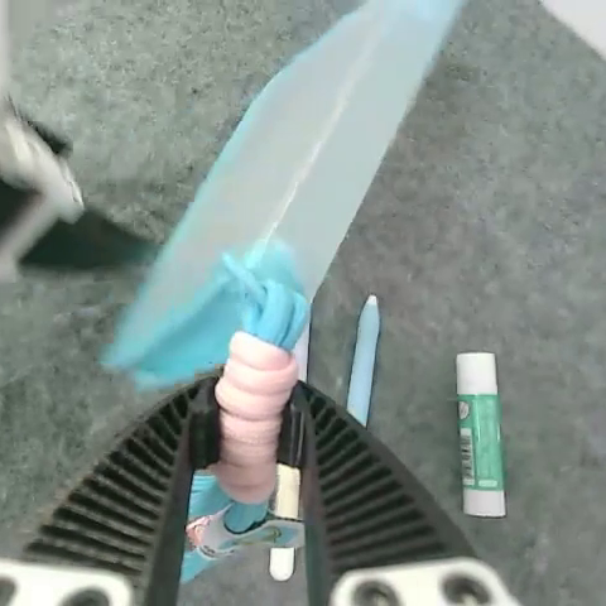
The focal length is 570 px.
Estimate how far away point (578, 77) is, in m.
0.38
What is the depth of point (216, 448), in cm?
12.0
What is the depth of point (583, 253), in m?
0.35
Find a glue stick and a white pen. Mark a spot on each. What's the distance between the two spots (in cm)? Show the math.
Glue stick: pixel (480, 434), depth ≈ 28.8 cm
White pen: pixel (280, 558), depth ≈ 26.5 cm
Difference in the image plane ≈ 11.3 cm
Depth difference = 28.8 - 26.5 = 2.3 cm
Straight-line distance = √(difference in the image plane² + depth difference²) = √(11.3² + 2.3²) = 11.5 cm
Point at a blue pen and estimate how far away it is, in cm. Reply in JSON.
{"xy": [362, 360], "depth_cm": 29.6}
